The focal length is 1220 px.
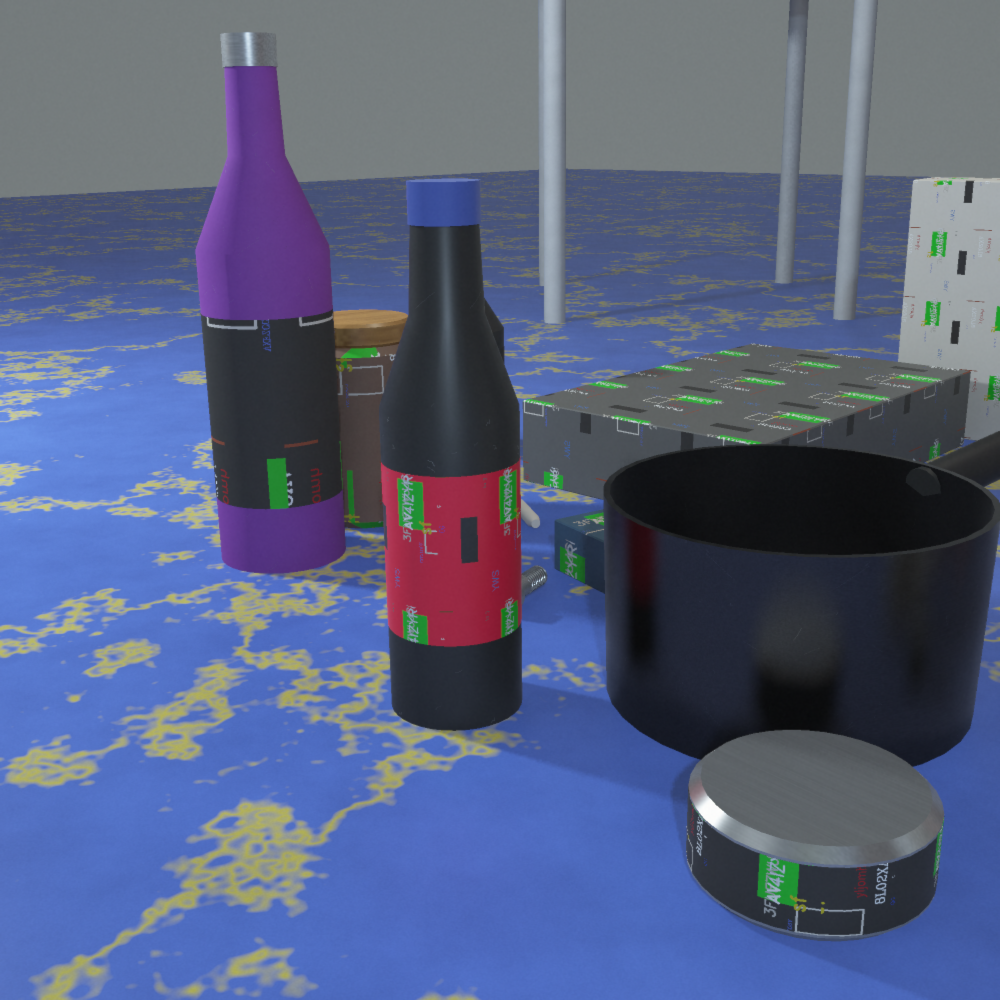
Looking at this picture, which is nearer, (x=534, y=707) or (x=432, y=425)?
(x=432, y=425)

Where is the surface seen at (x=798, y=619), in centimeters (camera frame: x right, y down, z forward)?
(11.5, 4.6, 47.0)

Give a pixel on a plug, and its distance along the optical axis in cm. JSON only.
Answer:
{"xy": [529, 515], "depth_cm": 79.7}

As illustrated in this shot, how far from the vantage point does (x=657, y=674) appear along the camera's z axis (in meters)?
0.51

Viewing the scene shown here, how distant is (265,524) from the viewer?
2.345 feet

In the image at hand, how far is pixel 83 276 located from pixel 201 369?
98.0cm

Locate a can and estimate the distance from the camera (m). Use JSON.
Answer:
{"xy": [814, 834], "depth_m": 0.390}

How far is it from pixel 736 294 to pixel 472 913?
154.5 centimetres

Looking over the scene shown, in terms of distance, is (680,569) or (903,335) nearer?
(680,569)

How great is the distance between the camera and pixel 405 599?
1.718 feet

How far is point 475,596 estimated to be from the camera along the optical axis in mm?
517

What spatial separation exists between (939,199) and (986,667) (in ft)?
1.66

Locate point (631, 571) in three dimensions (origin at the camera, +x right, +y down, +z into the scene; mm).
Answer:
(55, 30, 514)

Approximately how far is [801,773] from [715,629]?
0.08 m

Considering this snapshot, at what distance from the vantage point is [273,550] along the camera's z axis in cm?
71.9

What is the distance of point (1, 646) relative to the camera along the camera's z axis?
0.63m

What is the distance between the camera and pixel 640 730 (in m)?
0.53

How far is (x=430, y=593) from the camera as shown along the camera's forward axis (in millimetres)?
516
